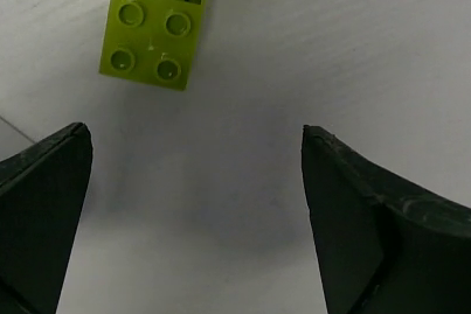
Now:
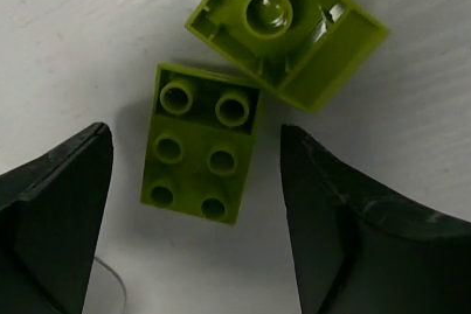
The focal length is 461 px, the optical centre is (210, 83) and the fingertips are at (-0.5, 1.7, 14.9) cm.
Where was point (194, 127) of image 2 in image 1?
out of view
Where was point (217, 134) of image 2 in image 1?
[173, 2]
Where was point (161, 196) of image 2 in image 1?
[121, 61]
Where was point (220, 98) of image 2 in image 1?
out of view
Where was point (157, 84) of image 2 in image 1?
out of view
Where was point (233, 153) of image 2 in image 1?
[186, 17]
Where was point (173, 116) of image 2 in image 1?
out of view
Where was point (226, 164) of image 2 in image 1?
[180, 26]
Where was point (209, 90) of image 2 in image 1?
out of view
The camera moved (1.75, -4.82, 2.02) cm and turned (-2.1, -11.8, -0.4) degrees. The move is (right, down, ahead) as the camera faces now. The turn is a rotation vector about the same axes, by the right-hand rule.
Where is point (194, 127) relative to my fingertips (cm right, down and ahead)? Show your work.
Same point in image 1: out of view, so can't triangulate
Depth ≈ 13.4 cm
Right of the camera = (x - centre x) × depth / focal length = (194 - 210) × 13.4 / 461 = -0.5 cm
Down from the camera = (y - centre y) × depth / focal length = (127 - 83) × 13.4 / 461 = 1.3 cm
From the fingertips = (right, down, depth) - fingertips = (-0.5, 1.3, 13.4) - (-0.5, 1.7, 14.9) = (0.0, -0.4, -1.5) cm
If I closed now, would that point be between the fingertips? maybe
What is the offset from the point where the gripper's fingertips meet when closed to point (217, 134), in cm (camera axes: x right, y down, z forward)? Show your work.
Same point in image 1: (173, 2)
Lens distortion: small
Corrected for the turn = (173, 2) rotated by (2.1, 11.8, 0.4) degrees = (269, -16)
Shift in y = -16 - 134 = -150 px
Pixels from centre = -16 - 83 = -99 px
Depth = (focal length × move down - pixels from centre × move ahead) / shift = (461 × (-4.82) - (-99) × 2.02) / (-150) = (-2222.02 - (-199.98)) / (-150) = -2022.04 / (-150) = 13.5 cm
Right of the camera = (x - centre x) × depth / focal length = (217 - 210) × 13.5 / 461 = 0.2 cm
Down from the camera = (y - centre y) × depth / focal length = (134 - 83) × 13.5 / 461 = 1.5 cm
From the fingertips = (right, down, depth) - fingertips = (0.2, 1.5, 13.5) - (-0.5, 1.7, 14.9) = (0.7, -0.2, -1.4) cm
If I closed now, would that point be between the fingertips? maybe
